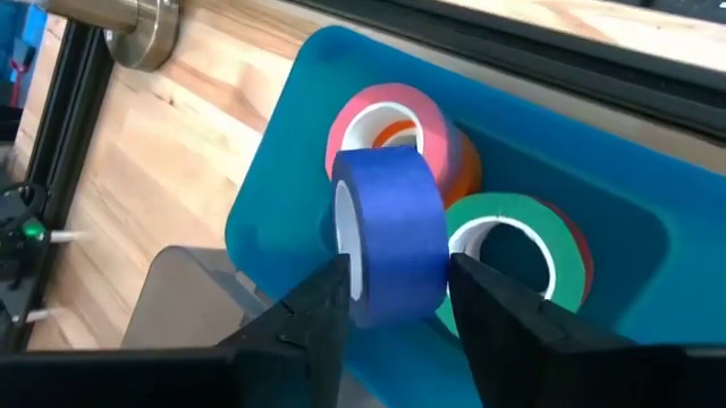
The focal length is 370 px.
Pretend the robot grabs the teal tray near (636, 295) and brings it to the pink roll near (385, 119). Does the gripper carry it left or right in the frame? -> Left
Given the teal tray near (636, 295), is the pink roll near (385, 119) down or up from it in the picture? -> Up
